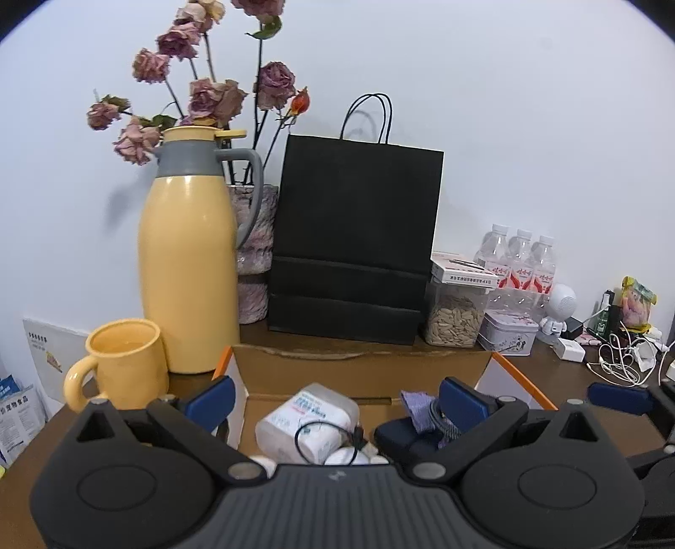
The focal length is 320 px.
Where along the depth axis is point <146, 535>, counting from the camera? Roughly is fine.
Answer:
3 centimeters
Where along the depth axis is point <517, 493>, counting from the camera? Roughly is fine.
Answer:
5 centimeters
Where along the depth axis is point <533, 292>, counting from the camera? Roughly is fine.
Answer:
56 centimeters
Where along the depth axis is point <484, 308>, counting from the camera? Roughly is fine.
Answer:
51 centimeters
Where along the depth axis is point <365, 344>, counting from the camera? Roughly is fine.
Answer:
52 centimeters
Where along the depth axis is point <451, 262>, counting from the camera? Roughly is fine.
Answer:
49 centimeters
